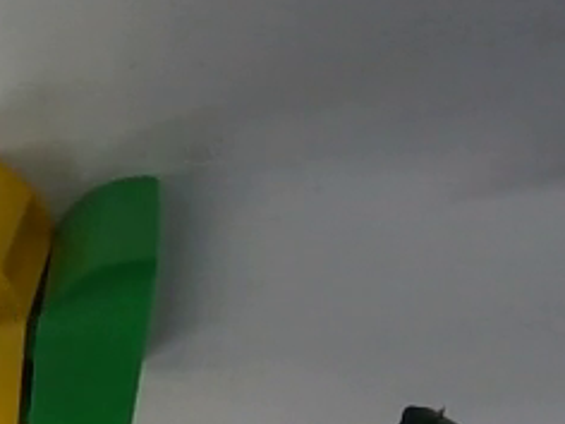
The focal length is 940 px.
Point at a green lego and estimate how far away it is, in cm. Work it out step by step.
Position in the image: (99, 286)
Endpoints: (42, 309), (146, 327)
Span in pixels = sqrt((146 - 42)^2 + (327 - 309)^2) = 106 px
True span: about 1.8 cm
Distance from the camera = focal length * true span / span in pixels = 940 * 1.8 / 106 = 16.0 cm
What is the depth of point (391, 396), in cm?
21.1
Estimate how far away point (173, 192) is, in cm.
18.4
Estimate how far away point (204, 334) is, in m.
0.202
